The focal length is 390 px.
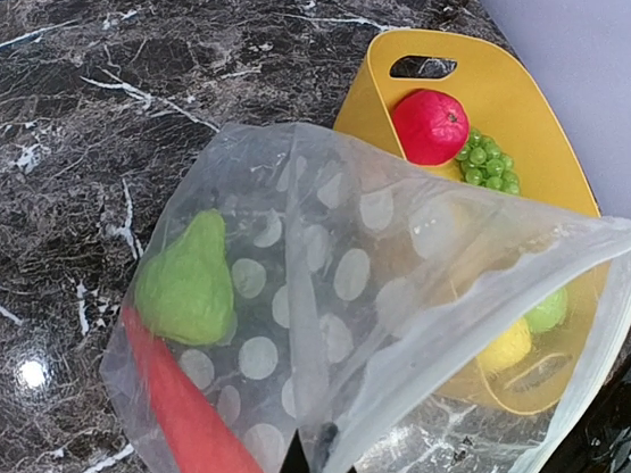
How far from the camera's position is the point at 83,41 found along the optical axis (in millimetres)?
317

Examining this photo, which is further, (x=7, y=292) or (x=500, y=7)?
(x=500, y=7)

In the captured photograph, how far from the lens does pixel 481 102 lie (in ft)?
1.26

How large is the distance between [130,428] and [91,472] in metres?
0.05

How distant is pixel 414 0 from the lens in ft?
1.66

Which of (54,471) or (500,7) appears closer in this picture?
(54,471)

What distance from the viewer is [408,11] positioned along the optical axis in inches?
19.24

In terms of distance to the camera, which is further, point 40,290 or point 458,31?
point 458,31

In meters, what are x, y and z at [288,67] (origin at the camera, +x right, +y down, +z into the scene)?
(-0.028, -0.177, 0.383)

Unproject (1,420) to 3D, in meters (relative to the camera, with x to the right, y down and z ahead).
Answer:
(-0.237, 0.140, 0.205)

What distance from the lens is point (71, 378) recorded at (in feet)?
0.78

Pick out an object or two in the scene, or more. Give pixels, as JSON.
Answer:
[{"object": "zipper", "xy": [625, 237]}]

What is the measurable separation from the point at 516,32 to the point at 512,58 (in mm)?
388

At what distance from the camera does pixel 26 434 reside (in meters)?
0.21

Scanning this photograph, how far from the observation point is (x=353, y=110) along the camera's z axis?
0.963 feet

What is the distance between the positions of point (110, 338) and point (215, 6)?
362 mm

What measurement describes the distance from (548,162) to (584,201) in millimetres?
55

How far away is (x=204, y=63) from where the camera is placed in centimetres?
35.2
